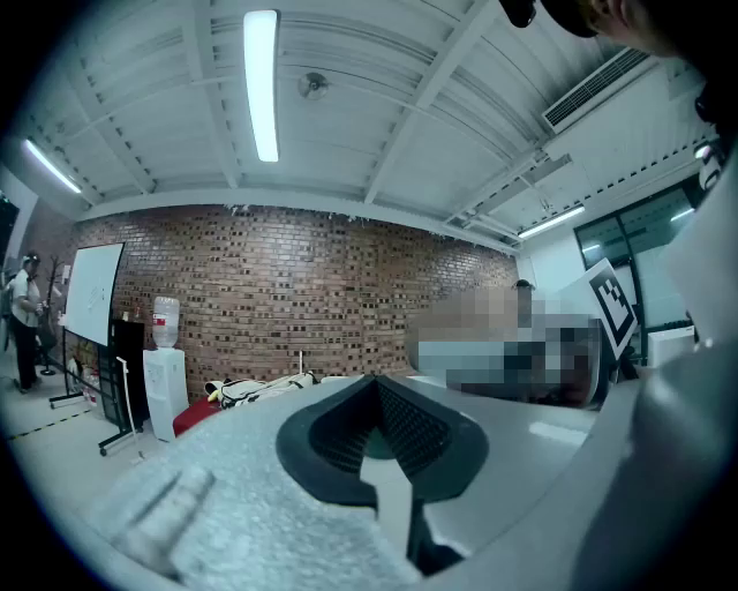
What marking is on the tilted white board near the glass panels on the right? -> A black and white square marker
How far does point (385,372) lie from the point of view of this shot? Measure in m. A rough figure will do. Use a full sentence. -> The distance between the lens and point (385,372) is 1.8 meters.
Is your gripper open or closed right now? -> The dark jaws in front of you look open, with a gap between them.
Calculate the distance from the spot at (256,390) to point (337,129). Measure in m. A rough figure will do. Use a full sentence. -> The straight-line distance between the spot at (256,390) and point (337,129) is 2.1 meters.
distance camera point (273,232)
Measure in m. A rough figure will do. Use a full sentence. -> Seen from the camera, point (273,232) lies at a depth of 1.7 meters.
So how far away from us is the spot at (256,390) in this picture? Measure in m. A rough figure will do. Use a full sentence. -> The camera is separated from the spot at (256,390) by 0.6 meters.
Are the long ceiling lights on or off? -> Switched on
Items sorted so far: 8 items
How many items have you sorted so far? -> 8 items
